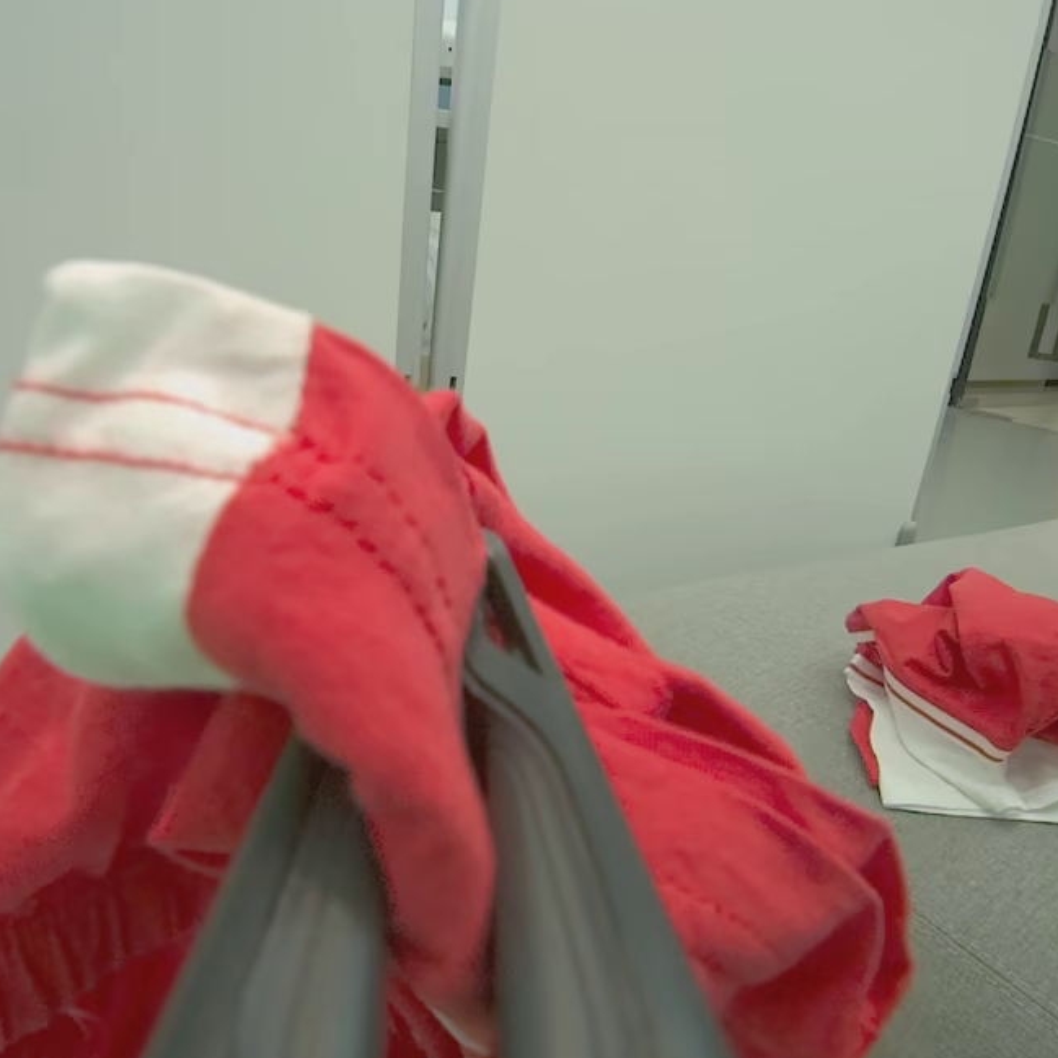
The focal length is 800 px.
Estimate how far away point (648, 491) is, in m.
1.033
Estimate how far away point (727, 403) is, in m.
1.057
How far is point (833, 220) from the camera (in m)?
1.045
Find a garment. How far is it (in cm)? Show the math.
Pixel: (1003, 727)
Endpoints: (1016, 590), (1016, 819)
Size in the image = 819 - 590 = 229 px
Actual size ~ 12.5 cm
Depth = focal length * actual size / size in the image = 800 * 12.5 / 229 = 43.7 cm
